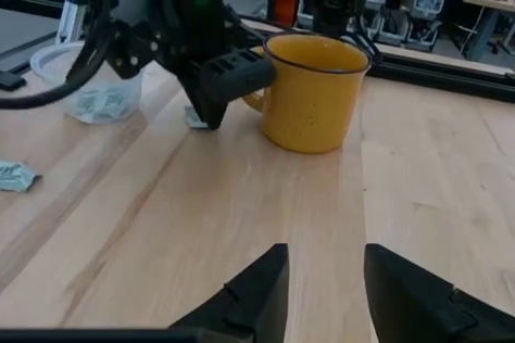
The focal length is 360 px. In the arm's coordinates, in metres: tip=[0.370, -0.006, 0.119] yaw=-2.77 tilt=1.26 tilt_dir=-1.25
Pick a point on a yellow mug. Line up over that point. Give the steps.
Yellow mug: at (306, 103)
Going straight down, the gripper lands: below the picture
Offset right in the picture ≈ 0.013 m
Offset up in the picture ≈ 0.244 m
Picture right, in the arm's axes = (cos(yaw), sin(yaw)) = (cos(-2.77), sin(-2.77)) = (-0.932, -0.363)
Picture up, in the arm's axes = (-sin(yaw), cos(yaw)) = (0.363, -0.932)
Move = offset right * picture right + offset up * picture up = 0.013 * (-0.932, -0.363) + 0.244 * (0.363, -0.932) = (0.076, -0.232) m
New position = tip + move = (0.370, -0.006) + (0.076, -0.232) = (0.446, -0.238) m
Distance to move = sqrt(0.076^2 + (-0.232)^2) = 0.244 m
Already lined up (within 0.02 m)? 0.244 >= 0.02, so no
